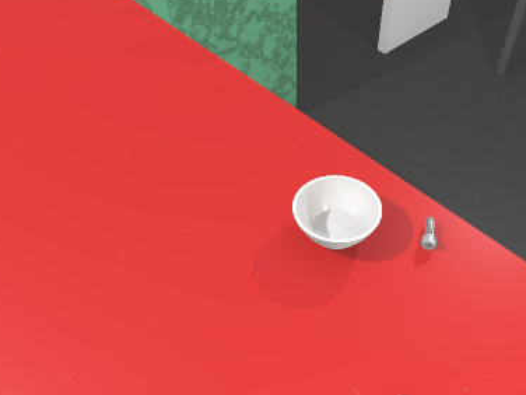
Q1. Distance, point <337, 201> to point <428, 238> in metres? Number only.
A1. 0.11

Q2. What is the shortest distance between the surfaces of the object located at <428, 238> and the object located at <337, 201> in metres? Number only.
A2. 0.05

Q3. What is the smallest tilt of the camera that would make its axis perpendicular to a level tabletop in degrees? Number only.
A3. 43

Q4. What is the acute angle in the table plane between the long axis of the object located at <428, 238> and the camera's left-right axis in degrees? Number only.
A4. 75

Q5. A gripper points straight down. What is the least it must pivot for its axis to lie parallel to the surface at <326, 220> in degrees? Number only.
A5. 89

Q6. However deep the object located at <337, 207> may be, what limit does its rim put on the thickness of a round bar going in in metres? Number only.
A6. 0.09

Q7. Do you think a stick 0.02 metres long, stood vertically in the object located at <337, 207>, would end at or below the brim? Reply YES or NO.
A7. YES

